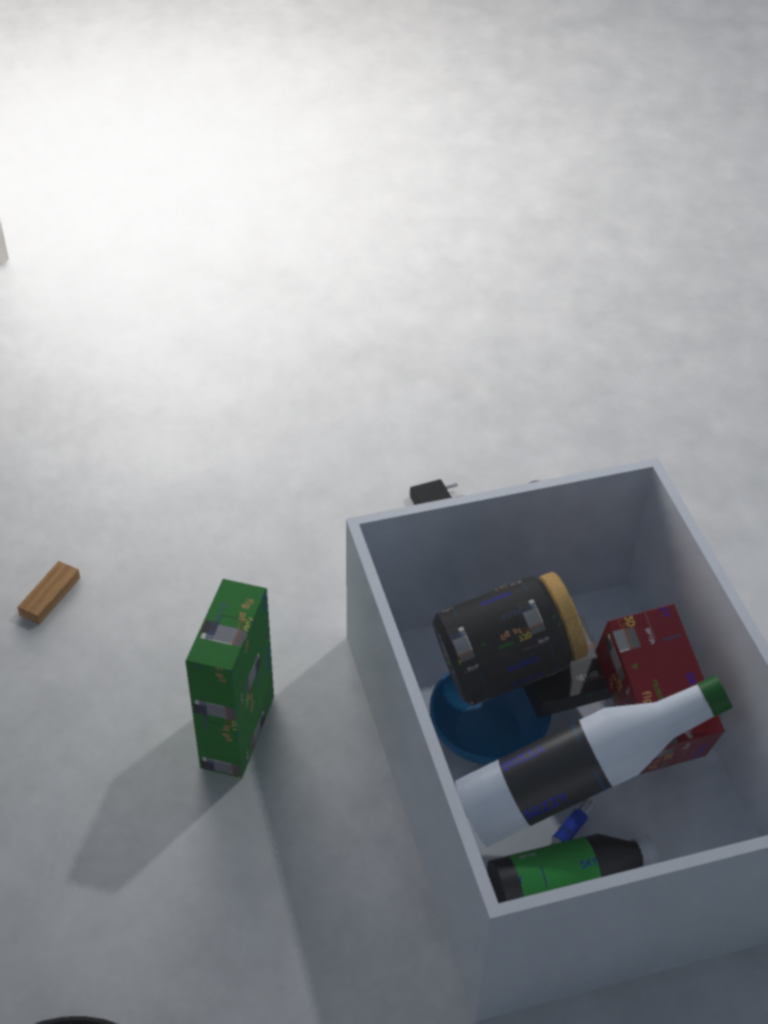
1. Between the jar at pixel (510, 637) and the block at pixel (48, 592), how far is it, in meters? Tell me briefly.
~0.48 m
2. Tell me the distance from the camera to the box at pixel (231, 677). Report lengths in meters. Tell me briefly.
1.18 m, roughly.
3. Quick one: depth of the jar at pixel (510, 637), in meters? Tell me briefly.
Close to 1.23 m.
